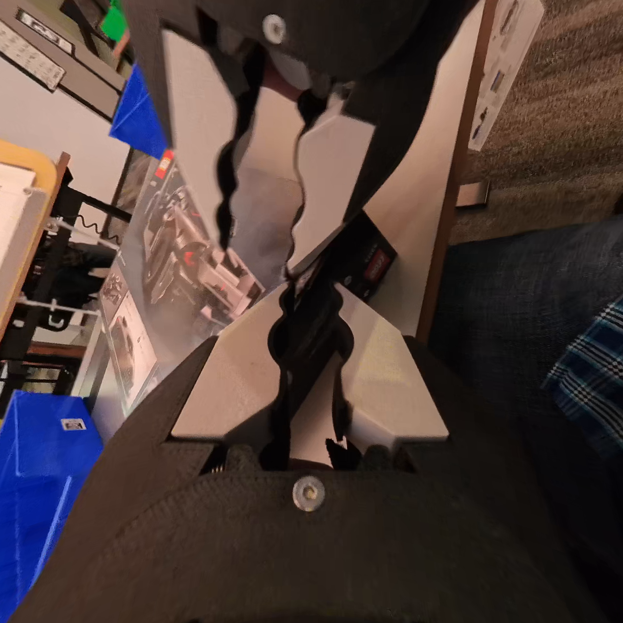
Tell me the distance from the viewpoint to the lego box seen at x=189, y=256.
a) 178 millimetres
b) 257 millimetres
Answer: b)
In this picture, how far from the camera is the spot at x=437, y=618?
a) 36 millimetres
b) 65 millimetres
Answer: a)
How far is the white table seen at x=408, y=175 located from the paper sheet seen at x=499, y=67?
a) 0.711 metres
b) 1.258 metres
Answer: a)
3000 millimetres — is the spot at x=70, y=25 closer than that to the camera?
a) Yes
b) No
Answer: b)
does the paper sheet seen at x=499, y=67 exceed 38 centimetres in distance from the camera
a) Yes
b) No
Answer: a)
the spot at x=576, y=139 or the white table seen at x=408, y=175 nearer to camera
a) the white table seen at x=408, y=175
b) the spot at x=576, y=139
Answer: a)
